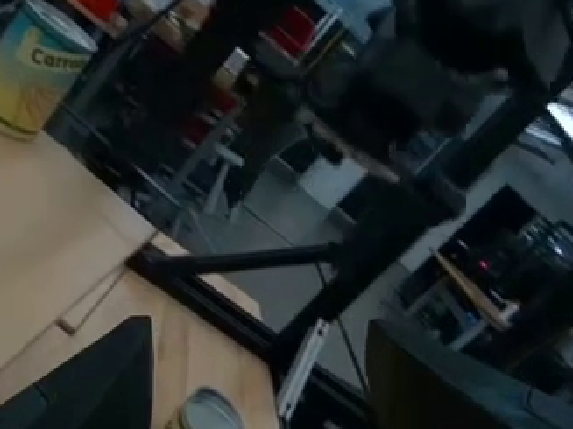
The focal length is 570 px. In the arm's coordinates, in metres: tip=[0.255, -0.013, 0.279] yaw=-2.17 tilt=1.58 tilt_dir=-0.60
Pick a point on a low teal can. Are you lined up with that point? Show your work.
Low teal can: pixel (44, 49)
Spot straight below the gripper: below the image
Error right in the image ≈ -0.144 m
Error up in the image ≈ 0.364 m
Image right, in the arm's axes = (cos(yaw), sin(yaw)) = (cos(-2.17), sin(-2.17)) = (-0.564, -0.826)
Image up, in the arm's axes = (-sin(yaw), cos(yaw)) = (0.826, -0.564)
Move = error right × image right + error up × image up = -0.144 × (-0.564, -0.826) + 0.364 × (0.826, -0.564) = (0.382, -0.086) m
New position = tip + move = (0.255, -0.013) + (0.382, -0.086) = (0.637, -0.099) m
Length of the move = √(0.382² + (-0.086)²) = 0.392 m
Lined up (within 0.02 m)? 0.392 ≥ 0.02, so no
